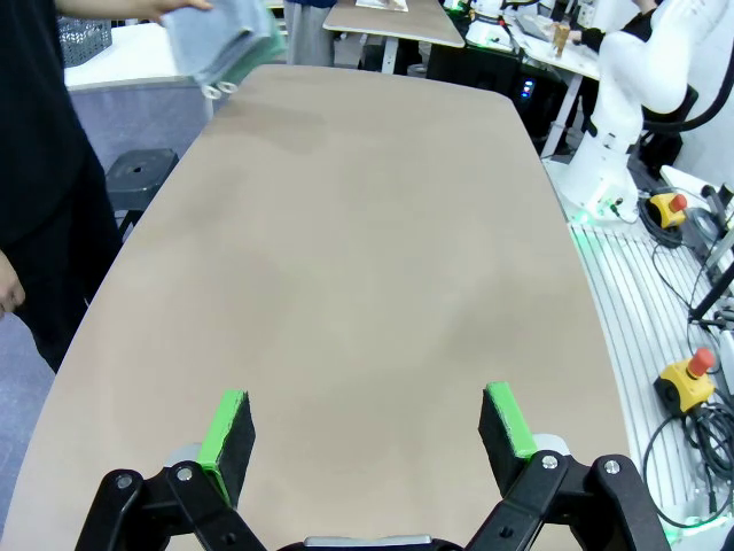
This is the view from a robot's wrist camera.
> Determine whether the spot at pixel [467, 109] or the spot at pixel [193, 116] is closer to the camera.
spot at pixel [467, 109]
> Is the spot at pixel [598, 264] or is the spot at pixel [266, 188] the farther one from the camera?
spot at pixel [598, 264]
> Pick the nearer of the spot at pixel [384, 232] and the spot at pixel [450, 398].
spot at pixel [450, 398]
